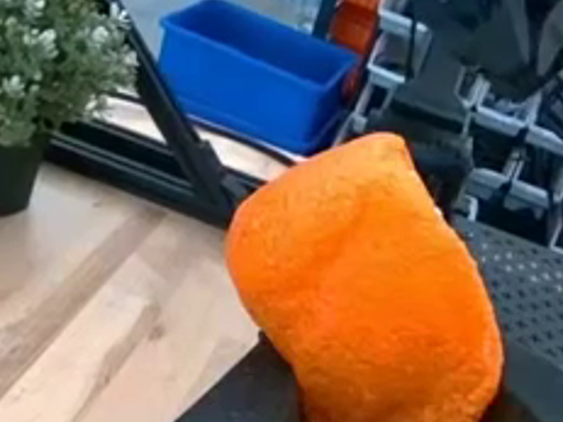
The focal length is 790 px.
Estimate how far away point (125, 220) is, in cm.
64.9
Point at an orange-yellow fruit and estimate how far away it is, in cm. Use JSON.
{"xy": [349, 257], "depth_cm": 8.7}
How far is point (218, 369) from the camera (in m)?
0.527
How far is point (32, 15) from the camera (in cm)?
49.2
